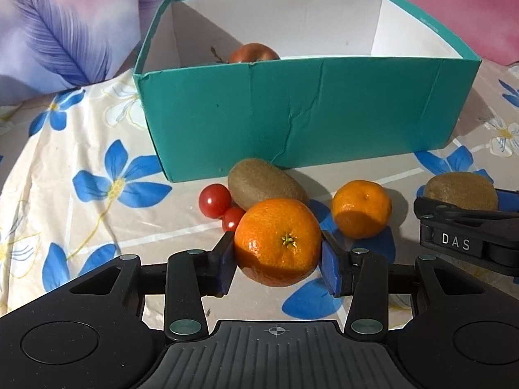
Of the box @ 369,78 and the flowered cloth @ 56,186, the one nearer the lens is the box.
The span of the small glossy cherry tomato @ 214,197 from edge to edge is 2.7 cm.
